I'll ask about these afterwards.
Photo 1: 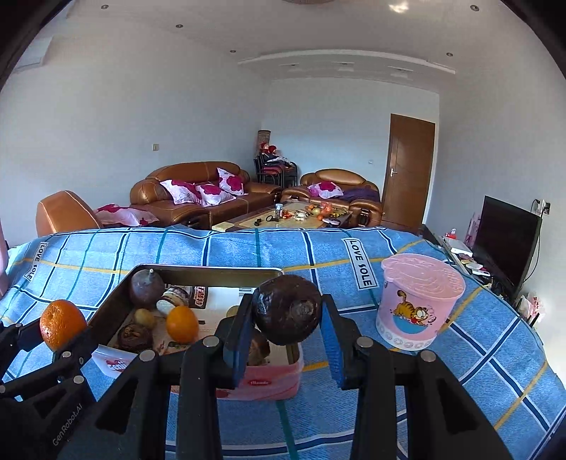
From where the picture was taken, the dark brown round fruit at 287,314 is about 0.104 m away.
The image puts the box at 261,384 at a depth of 0.136 m.
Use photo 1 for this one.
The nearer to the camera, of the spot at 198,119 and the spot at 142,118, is the spot at 142,118.
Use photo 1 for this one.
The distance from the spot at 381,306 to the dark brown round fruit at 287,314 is 0.174 m.
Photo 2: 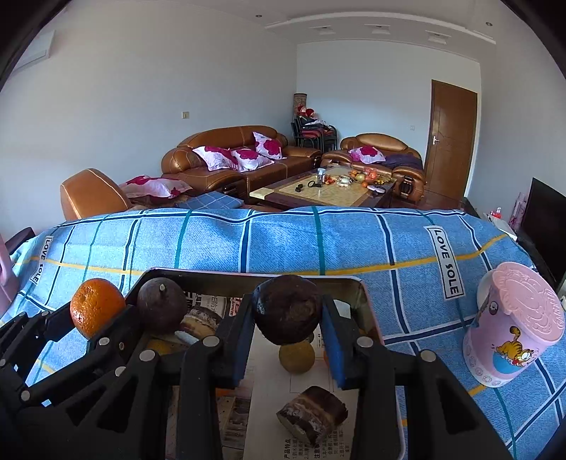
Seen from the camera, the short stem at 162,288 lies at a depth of 0.143 m.
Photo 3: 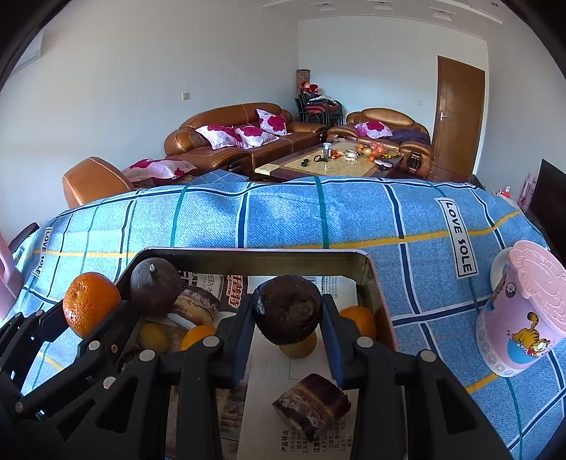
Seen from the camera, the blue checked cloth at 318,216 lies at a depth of 0.208 m.
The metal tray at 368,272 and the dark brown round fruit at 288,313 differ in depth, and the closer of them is the dark brown round fruit.
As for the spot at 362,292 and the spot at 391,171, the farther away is the spot at 391,171.
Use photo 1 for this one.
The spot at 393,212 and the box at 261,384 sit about 4.354 m from each other.
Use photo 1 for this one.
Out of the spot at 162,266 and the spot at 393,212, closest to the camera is the spot at 162,266.
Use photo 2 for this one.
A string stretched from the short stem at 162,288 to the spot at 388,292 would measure 0.208 m.
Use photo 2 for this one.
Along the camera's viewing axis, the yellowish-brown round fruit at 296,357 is 0.139 m out.
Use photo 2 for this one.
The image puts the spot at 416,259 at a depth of 0.212 m.
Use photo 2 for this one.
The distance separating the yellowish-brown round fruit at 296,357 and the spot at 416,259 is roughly 0.169 m.
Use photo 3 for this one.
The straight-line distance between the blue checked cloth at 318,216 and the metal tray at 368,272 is 0.078 m.
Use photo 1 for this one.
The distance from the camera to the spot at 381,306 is 0.231 m.
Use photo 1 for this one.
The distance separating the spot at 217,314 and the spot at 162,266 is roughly 0.097 m.
